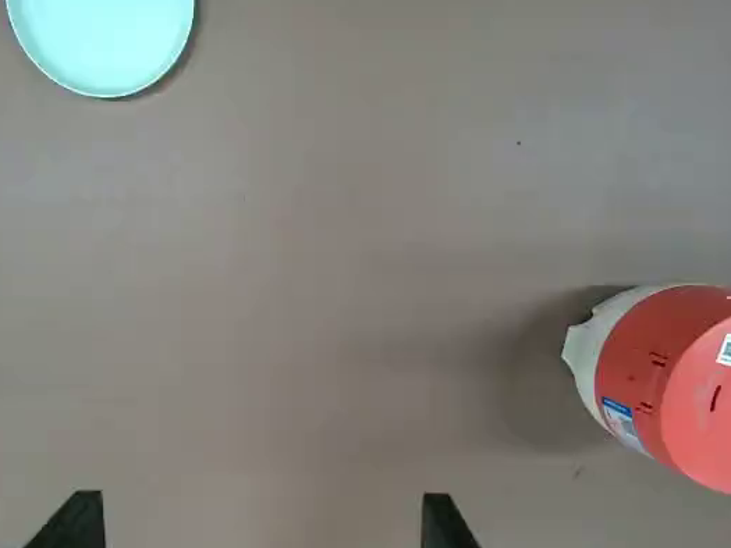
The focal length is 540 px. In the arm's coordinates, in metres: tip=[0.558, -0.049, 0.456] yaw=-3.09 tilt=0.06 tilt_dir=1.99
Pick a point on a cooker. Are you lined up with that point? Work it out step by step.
Cooker: at (669, 388)
Going straight down, the gripper lands at: (286, 298)
Offset right in the picture ≈ 0.323 m
Offset up in the picture ≈ -0.056 m
Picture right, in the arm's axes = (cos(yaw), sin(yaw)) = (cos(-3.09), sin(-3.09)) = (-0.999, -0.052)
Picture up, in the arm's axes = (-sin(yaw), cos(yaw)) = (0.052, -0.999)
Move = offset right × picture right + offset up × picture up = 0.323 × (-0.999, -0.052) + (-0.056) × (0.052, -0.999) = (-0.326, 0.039) m
Target = tip + move = (0.558, -0.049) + (-0.326, 0.039) = (0.232, -0.010) m
Distance to move = √((-0.326)² + 0.039²) = 0.328 m
Lined up (within 0.02 m)? 0.328 ≥ 0.02, so no
